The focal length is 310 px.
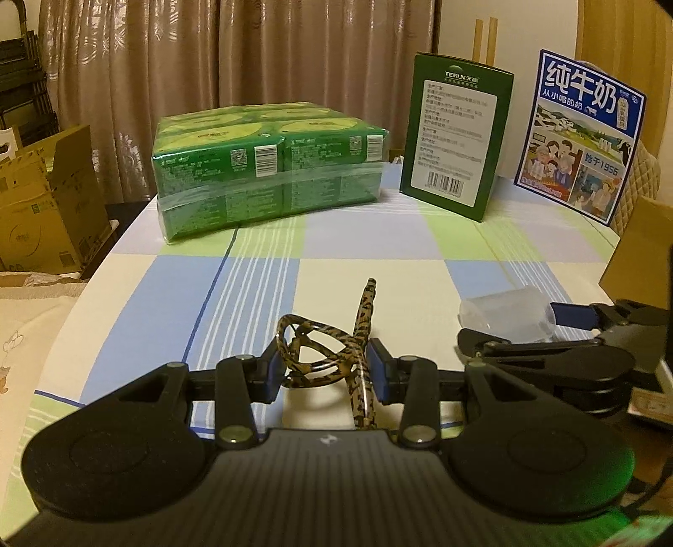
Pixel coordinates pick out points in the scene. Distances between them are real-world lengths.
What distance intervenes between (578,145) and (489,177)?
10.83 inches

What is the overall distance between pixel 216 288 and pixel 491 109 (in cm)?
34.7

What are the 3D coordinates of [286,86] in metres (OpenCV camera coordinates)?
(-0.170, -0.728, 1.105)

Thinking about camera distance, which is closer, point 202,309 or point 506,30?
point 202,309

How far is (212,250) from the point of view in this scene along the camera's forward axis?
291 millimetres

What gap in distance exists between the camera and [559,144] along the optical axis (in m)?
0.418

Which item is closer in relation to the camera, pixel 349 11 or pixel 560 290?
pixel 560 290

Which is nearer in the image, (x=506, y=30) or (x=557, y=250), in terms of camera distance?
(x=557, y=250)

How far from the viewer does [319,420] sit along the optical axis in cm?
16.8

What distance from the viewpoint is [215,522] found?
36 millimetres

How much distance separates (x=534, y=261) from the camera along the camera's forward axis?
0.312 metres

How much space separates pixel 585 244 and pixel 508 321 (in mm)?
313

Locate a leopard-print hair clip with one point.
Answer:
(332, 358)

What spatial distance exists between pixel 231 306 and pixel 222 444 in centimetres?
18.8

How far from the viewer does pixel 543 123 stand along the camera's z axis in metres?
0.419

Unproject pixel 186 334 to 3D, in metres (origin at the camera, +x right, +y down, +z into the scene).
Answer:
(-0.105, 0.049, 0.210)

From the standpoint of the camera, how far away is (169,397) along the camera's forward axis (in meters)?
0.071

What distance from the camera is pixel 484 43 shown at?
66.5 cm
